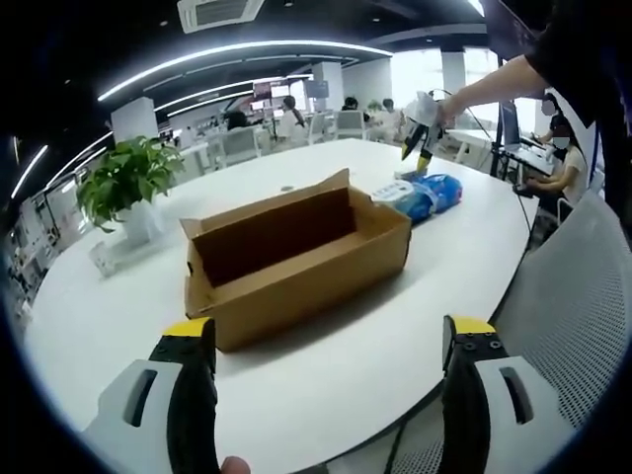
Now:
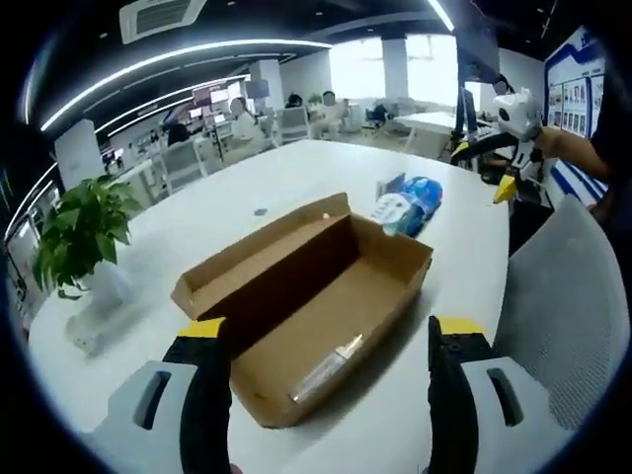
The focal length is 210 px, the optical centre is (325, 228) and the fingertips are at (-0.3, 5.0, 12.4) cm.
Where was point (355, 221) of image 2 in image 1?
[351, 193]
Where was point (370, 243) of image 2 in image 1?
[364, 215]
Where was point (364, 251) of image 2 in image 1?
[359, 224]
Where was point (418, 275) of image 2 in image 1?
[387, 237]
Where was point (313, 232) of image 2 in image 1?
[310, 195]
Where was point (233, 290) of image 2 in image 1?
[225, 225]
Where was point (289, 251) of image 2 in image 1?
[283, 204]
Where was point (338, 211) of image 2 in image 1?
[339, 184]
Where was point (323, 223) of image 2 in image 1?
[322, 191]
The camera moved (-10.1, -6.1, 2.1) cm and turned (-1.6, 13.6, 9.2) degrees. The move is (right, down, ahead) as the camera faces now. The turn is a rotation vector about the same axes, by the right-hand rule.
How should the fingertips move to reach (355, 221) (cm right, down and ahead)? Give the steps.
Match in image 1: (351, 193)
Lens distortion: small
Corrected for the turn = (351, 193) rotated by (1.6, -13.6, -9.2) degrees = (295, 187)
Shift in x = 295 − 355 = -60 px
Pixels from centre = 295 − 325 = -30 px
Depth = (focal length × move right − pixels from centre × move ahead) / shift = (210 × (-10.1) − (-30) × 2.1) / (-60) = (-2121 − (-63)) / (-60) = -2058 / (-60) = 34.3 cm
Right of the camera ≈ 5.1 cm
Down from the camera ≈ -1.2 cm
From the fingertips = (right, down, depth) − fingertips = (5.1, -1.2, 34.3) − (-0.3, 5.0, 12.4) = (5.4, -6.2, 21.9) cm
Would closing now pinch that exact spot? no
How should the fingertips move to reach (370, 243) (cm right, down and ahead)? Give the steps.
Match in image 1: (364, 215)
Lens distortion: small
Corrected for the turn = (364, 215) rotated by (1.6, -13.6, -9.2) degrees = (311, 207)
Shift in x = 311 − 370 = -59 px
Pixels from centre = 311 − 325 = -14 px
Depth = (focal length × move right − pixels from centre × move ahead) / shift = (210 × (-10.1) − (-14) × 2.1) / (-59) = (-2121 − (-29.4)) / (-59) = -2091.6 / (-59) = 35.5 cm
Right of the camera ≈ 7.9 cm
Down from the camera ≈ 2.5 cm
From the fingertips = (right, down, depth) − fingertips = (7.9, 2.5, 35.5) − (-0.3, 5.0, 12.4) = (8.2, -2.5, 23.1) cm
Would closing now pinch that exact spot? no
